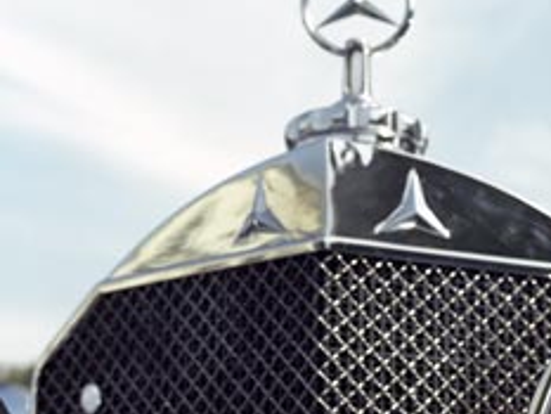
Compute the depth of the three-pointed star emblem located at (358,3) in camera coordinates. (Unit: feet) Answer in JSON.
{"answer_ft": 5.5}
